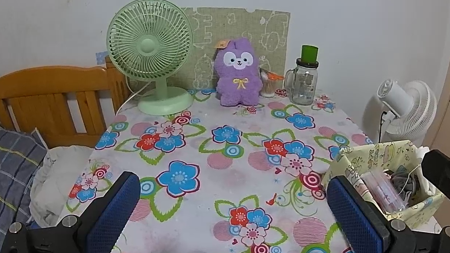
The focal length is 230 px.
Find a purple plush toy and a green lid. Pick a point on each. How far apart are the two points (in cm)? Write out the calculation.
Purple plush toy: pixel (237, 62), depth: about 67.0 cm
Green lid: pixel (308, 51), depth: about 64.0 cm
Offset in the image plane: about 21.8 cm
Depth offset = 67.0 - 64.0 = 3.0 cm
Total distance = sqrt(offset in the image plane^2 + depth offset^2) = sqrt(21.8^2 + 3.0^2) = 22.0 cm
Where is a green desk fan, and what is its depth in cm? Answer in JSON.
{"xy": [149, 38], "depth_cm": 47.5}
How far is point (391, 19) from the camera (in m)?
0.73
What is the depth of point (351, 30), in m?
0.74
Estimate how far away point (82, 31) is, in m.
0.63
